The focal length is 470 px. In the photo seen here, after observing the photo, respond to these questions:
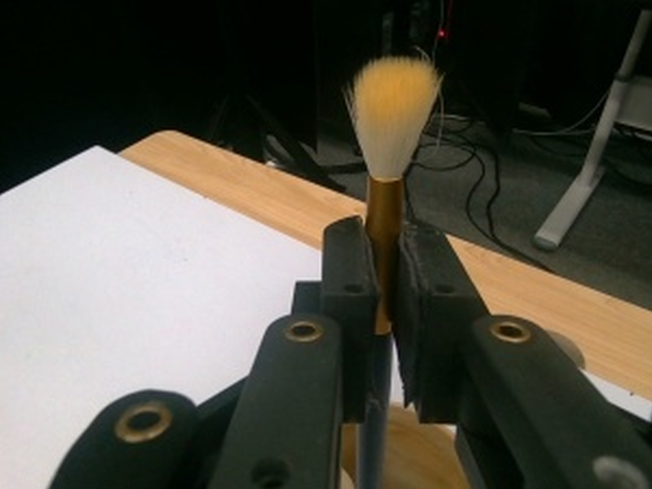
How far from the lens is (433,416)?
78mm

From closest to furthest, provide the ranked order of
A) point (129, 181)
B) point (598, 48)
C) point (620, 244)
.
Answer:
point (129, 181) < point (620, 244) < point (598, 48)

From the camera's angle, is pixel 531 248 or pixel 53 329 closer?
pixel 53 329

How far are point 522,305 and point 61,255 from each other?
0.41 metres

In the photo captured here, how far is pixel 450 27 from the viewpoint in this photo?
1754 millimetres

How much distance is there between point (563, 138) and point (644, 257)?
628mm

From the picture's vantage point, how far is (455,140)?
6.026 feet

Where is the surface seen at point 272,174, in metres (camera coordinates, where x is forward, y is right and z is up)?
(0.545, -0.061, 0.080)

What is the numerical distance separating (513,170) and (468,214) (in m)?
0.31

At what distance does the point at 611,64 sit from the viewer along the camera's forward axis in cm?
145.8

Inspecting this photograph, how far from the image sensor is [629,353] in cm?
33.8

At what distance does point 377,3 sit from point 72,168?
3.567 ft

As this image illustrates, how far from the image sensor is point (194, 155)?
0.59 meters

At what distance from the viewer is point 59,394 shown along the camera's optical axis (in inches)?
12.95

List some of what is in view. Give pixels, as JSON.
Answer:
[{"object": "brush", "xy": [390, 185]}]

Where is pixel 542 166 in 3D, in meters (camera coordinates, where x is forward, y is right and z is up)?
(1.681, 0.782, 0.283)

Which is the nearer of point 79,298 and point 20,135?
point 79,298

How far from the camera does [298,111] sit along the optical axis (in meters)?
1.55
